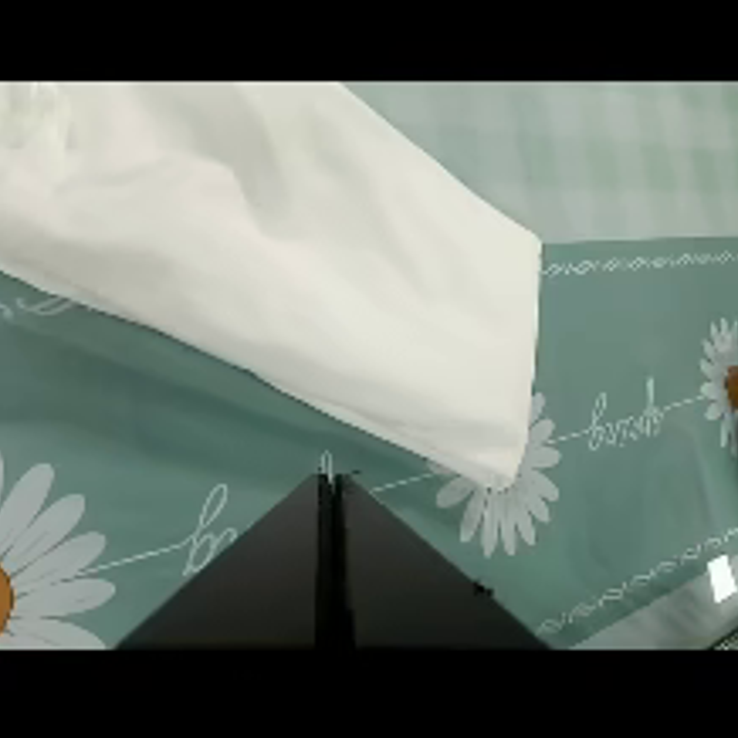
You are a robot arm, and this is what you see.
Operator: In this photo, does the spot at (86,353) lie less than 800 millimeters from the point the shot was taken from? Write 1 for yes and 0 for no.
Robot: 1
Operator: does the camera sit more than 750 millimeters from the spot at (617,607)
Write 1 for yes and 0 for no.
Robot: 0
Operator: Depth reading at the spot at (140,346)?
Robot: roughly 365 millimeters
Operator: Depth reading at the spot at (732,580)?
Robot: roughly 653 millimeters
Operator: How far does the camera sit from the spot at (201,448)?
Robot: roughly 376 millimeters
